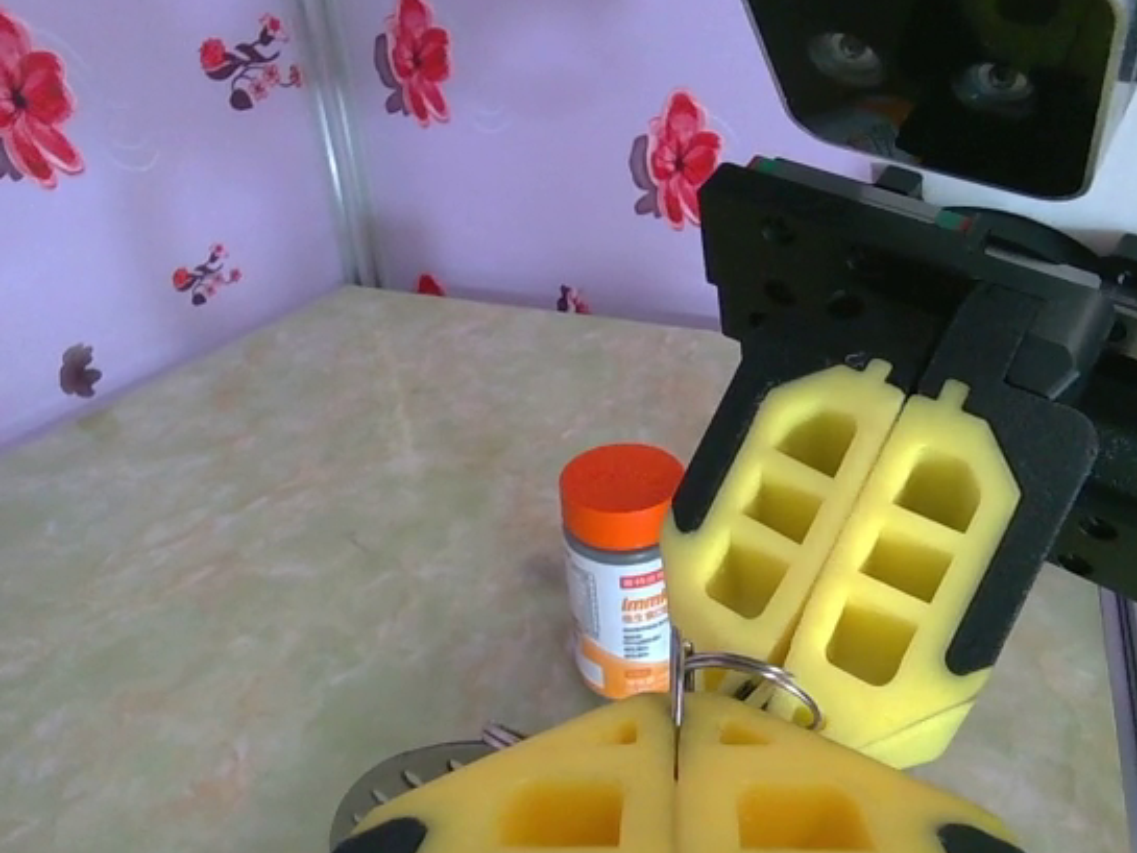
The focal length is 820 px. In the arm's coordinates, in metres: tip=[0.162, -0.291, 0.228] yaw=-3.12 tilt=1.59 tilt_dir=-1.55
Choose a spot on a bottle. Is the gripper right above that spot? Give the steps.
Bottle: pixel (618, 486)
Where the gripper would land: below the image
Error right in the image ≈ -0.029 m
Error up in the image ≈ 0.207 m
Image right, in the arm's axes = (cos(yaw), sin(yaw)) = (cos(-3.12), sin(-3.12)) = (-1.000, -0.022)
Image up, in the arm's axes = (-sin(yaw), cos(yaw)) = (0.022, -1.000)
Move = error right × image right + error up × image up = -0.029 × (-1.000, -0.022) + 0.207 × (0.022, -1.000) = (0.034, -0.206) m
Goal = tip + move = (0.162, -0.291) + (0.034, -0.206) = (0.196, -0.497) m
Distance to move = √(0.034² + (-0.206)²) = 0.209 m
Lined up (within 0.02 m)? 0.209 ≥ 0.02, so no
